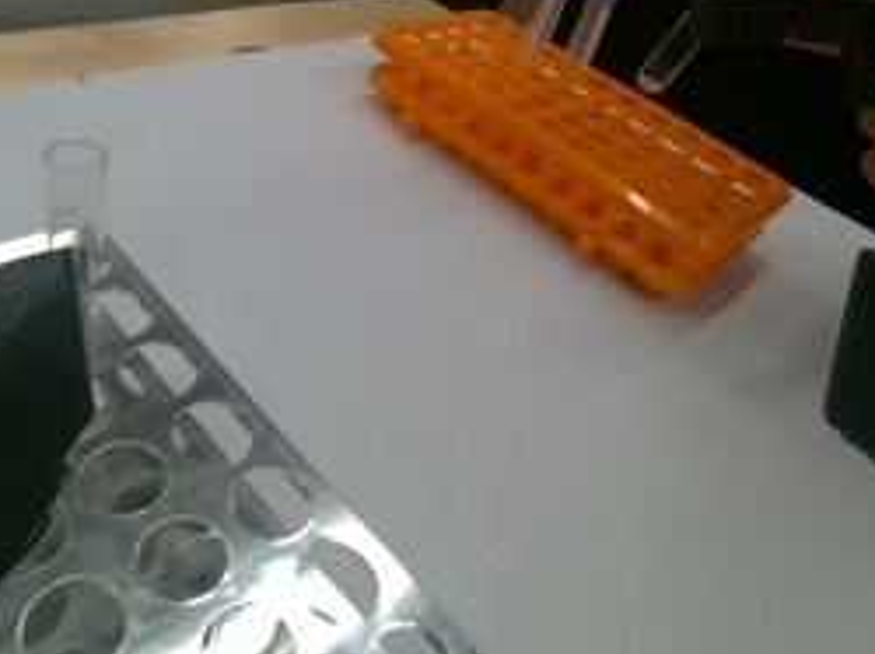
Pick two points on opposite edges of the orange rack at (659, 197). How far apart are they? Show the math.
Real size ≈ 24.0 cm
Opposite edges: (376, 40), (741, 248)
Size in the image = √((741 - 376)² + (248 - 40)²) = 420 px
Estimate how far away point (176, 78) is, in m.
0.460
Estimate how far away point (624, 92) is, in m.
0.487
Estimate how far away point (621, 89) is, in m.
0.489
